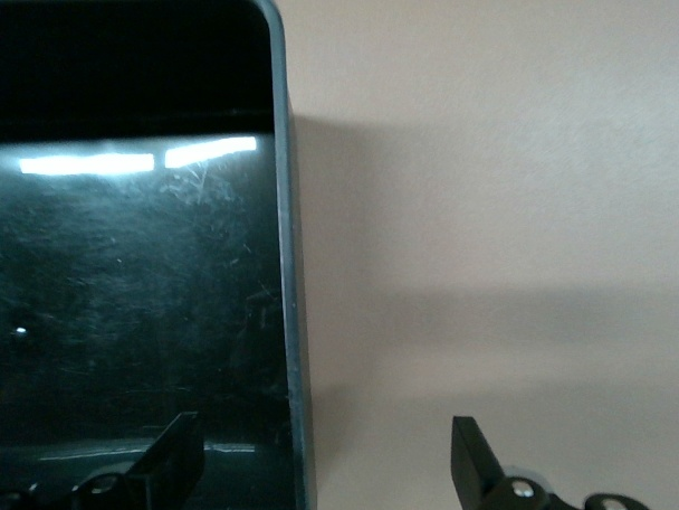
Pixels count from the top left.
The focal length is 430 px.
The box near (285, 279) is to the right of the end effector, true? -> No.
